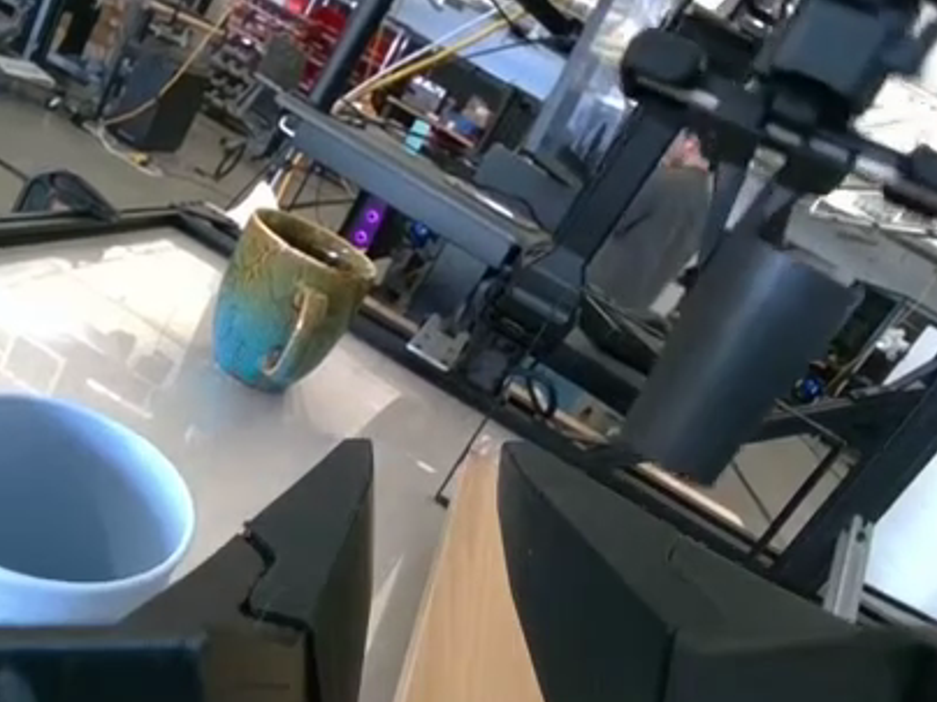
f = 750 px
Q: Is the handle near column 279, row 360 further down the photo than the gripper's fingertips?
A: No.
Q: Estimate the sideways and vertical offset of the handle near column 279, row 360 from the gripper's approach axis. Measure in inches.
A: To line the gripper up with the handle near column 279, row 360 in its own frame, it should move 2.6 inches left and 4.3 inches down.
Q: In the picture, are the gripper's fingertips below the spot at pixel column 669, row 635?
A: No.
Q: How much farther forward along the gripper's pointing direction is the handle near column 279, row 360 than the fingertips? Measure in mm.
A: The fingertips would draw level with the handle near column 279, row 360 after a forward move of 321 millimetres.
